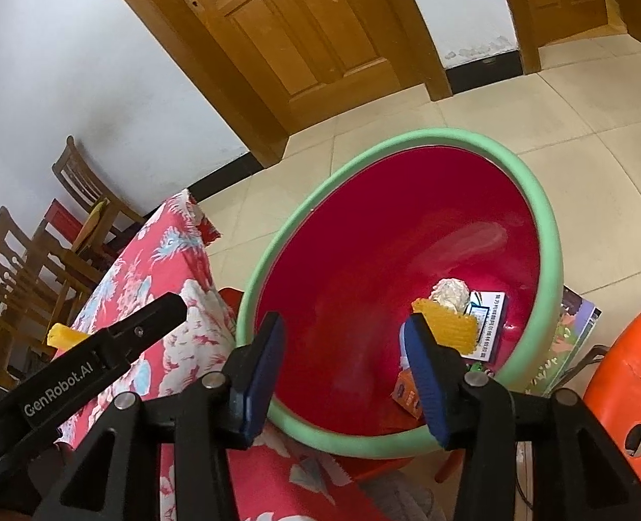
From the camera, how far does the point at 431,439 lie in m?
0.13

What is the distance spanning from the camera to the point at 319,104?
56.75 inches

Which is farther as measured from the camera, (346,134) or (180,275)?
(346,134)

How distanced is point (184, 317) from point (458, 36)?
4.253 feet

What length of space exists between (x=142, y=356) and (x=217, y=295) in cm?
10.2

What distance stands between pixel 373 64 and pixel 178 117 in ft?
3.22

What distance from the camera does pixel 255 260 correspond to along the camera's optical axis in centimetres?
120.4

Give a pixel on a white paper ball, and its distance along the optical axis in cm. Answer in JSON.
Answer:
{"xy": [451, 293], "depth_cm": 36.7}

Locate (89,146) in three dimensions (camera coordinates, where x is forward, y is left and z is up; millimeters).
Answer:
(1450, 1448, 661)

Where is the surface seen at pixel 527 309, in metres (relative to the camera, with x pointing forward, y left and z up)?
(0.308, -0.240, -0.062)

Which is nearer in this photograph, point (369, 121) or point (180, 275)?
point (180, 275)

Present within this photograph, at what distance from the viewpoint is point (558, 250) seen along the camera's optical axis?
128mm

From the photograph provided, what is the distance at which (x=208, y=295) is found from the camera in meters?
0.28

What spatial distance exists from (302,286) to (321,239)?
0.166ft

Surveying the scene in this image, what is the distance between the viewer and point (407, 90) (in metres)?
1.30

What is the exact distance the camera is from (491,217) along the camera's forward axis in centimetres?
25.7

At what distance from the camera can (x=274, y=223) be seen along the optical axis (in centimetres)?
126.0

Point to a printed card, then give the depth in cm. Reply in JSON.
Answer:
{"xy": [489, 315], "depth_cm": 34.2}

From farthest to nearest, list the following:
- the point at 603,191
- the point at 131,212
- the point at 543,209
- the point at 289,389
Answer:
the point at 131,212 → the point at 603,191 → the point at 289,389 → the point at 543,209

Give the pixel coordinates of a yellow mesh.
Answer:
(451,328)
